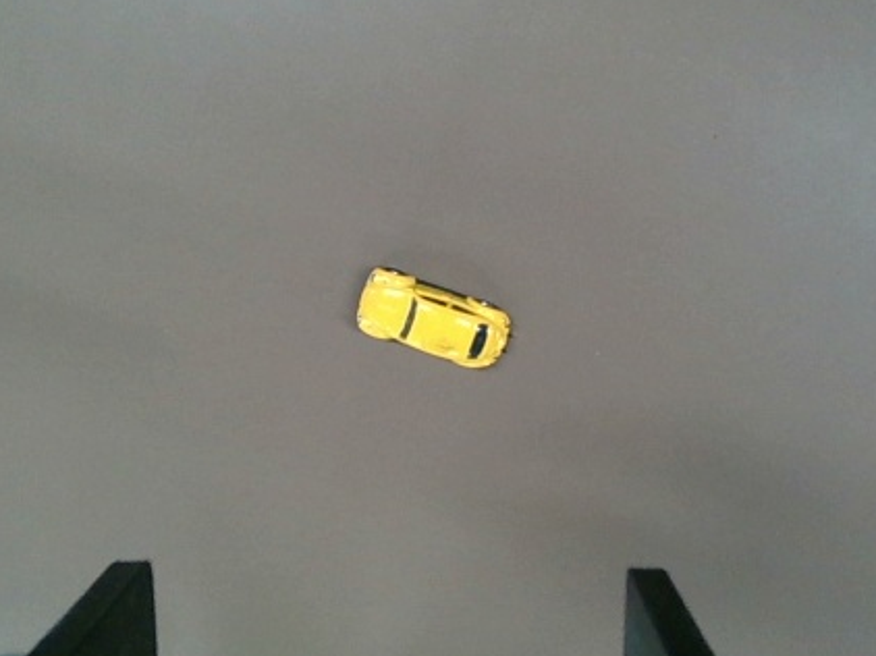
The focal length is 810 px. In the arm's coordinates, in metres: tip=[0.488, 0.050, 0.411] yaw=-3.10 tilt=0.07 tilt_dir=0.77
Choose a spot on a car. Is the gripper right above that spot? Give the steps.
Car: at (418, 314)
Going straight down, the gripper lands at: (459, 280)
Gap right in the picture ≈ -0.028 m
Gap up in the picture ≈ -0.018 m
Picture right, in the arm's axes = (cos(yaw), sin(yaw)) = (cos(-3.10), sin(-3.10)) = (-0.999, -0.042)
Picture up, in the arm's axes = (-sin(yaw), cos(yaw)) = (0.042, -0.999)
Move = gap right · picture right + gap up · picture up = -0.028 · (-0.999, -0.042) + (-0.018) · (0.042, -0.999) = (0.027, 0.019) m
Target = tip + move = (0.488, 0.050) + (0.027, 0.019) = (0.515, 0.069) m
Distance to move = √(0.027² + 0.019²) = 0.033 m
Lined up (within 0.02 m)? 0.033 ≥ 0.02, so no
